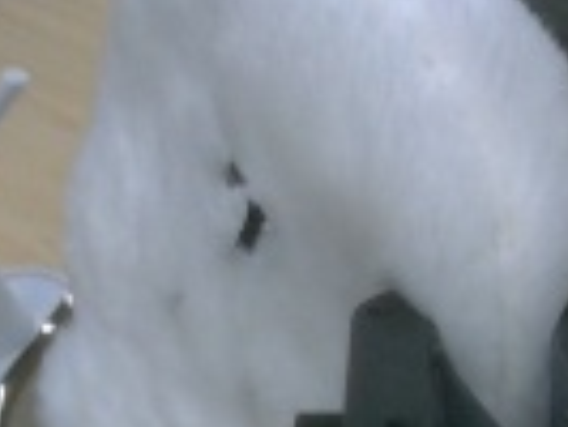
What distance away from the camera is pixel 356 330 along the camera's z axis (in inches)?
3.64

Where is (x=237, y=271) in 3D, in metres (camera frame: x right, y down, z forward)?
(-0.006, 0.008, 0.134)

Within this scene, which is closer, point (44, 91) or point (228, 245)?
point (228, 245)

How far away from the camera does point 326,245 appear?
11.1cm

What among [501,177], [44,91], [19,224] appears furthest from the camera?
[44,91]

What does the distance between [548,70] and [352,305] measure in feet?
0.117

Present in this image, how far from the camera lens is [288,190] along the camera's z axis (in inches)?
4.54

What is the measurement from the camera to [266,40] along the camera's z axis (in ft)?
0.369

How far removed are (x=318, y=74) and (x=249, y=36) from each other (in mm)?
15

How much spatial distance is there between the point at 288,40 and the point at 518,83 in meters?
0.027

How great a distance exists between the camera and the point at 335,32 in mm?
102

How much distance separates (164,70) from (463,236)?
68 mm

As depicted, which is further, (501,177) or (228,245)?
(228,245)

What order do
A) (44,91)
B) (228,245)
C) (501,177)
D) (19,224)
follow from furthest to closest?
(44,91)
(19,224)
(228,245)
(501,177)

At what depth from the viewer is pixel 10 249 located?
0.387 metres

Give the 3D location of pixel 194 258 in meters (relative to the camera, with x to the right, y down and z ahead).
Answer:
(-0.014, 0.007, 0.147)

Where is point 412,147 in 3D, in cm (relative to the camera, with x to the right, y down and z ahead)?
(1.3, -0.7, 9.5)

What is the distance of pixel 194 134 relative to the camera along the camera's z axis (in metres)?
0.140

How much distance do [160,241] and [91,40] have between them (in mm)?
340

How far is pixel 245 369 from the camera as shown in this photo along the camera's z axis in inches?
5.27

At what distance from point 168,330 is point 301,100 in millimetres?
65

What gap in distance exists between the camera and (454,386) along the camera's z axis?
0.092m
